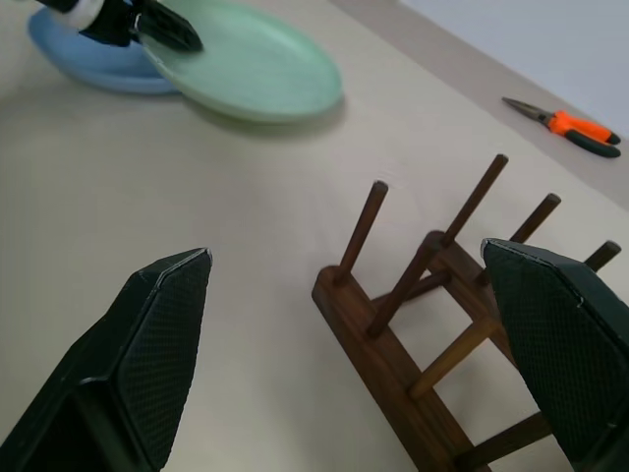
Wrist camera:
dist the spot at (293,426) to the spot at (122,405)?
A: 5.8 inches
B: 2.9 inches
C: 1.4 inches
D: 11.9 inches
A
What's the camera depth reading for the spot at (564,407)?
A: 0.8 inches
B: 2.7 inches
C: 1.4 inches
B
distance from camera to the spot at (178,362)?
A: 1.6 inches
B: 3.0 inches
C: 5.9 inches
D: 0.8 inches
B
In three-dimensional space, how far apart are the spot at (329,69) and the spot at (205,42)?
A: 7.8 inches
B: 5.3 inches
B
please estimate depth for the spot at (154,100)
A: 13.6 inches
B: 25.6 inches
A
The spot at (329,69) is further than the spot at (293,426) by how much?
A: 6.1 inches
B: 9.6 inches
B
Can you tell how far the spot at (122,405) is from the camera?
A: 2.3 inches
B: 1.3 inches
A
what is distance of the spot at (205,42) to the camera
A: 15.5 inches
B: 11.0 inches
A
